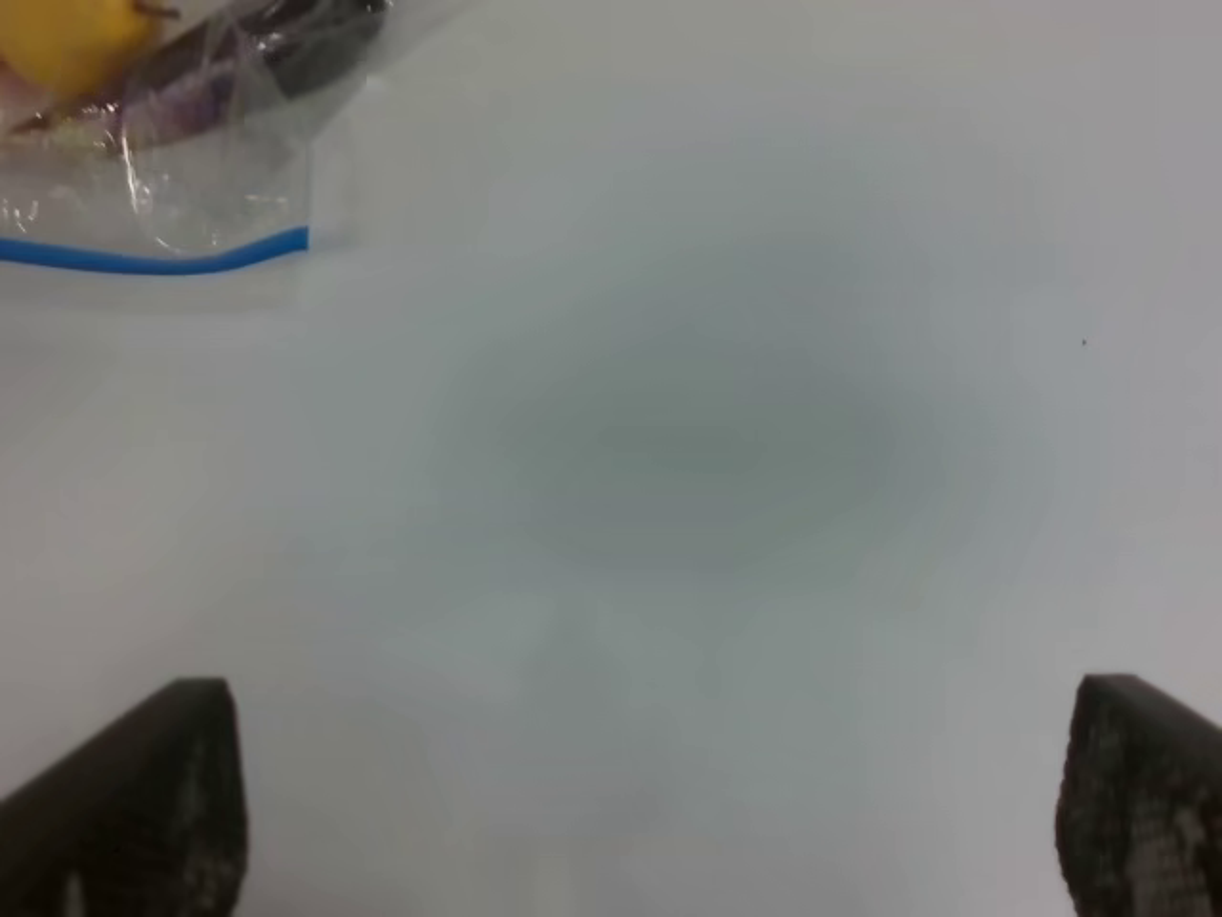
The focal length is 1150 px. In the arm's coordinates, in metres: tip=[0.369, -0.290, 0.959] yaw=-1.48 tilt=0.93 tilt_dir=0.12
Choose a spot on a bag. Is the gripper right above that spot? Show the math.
Bag: pixel (163, 155)
Going straight down, the gripper lands: below the image
Error right in the image: about -0.197 m
Error up in the image: about 0.325 m
Image right, in the arm's axes = (cos(yaw), sin(yaw)) = (cos(-1.48), sin(-1.48)) = (0.091, -0.996)
Image up, in the arm's axes = (-sin(yaw), cos(yaw)) = (0.996, 0.091)
Move = error right * image right + error up * image up = -0.197 * (0.091, -0.996) + 0.325 * (0.996, 0.091) = (0.306, 0.226) m
New position = tip + move = (0.369, -0.290) + (0.306, 0.226) = (0.675, -0.064) m
Length of the move = sqrt(0.306^2 + 0.226^2) = 0.380 m
Lined up (within 0.02 m)? 0.380 >= 0.02, so no
